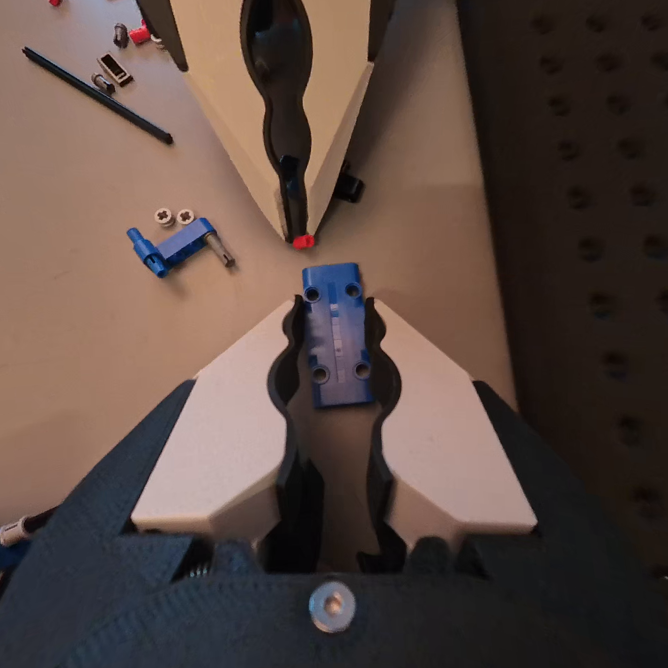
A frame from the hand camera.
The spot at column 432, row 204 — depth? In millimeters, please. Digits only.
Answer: 167
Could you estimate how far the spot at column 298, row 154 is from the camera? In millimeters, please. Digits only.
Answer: 175
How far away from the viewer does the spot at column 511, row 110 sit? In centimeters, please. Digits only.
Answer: 16.0
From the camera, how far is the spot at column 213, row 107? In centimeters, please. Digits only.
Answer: 12.6
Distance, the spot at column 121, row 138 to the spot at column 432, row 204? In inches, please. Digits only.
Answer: 5.8
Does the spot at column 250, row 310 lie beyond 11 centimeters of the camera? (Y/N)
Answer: Y
